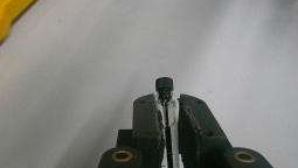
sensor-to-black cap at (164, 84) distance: 98 mm
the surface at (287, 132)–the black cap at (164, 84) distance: 132 mm
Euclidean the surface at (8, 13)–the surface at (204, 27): 150 mm
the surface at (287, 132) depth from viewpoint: 182 mm
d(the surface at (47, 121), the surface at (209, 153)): 119 mm
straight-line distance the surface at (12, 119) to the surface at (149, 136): 117 mm
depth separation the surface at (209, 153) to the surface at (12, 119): 83 mm
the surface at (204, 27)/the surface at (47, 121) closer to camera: the surface at (47, 121)
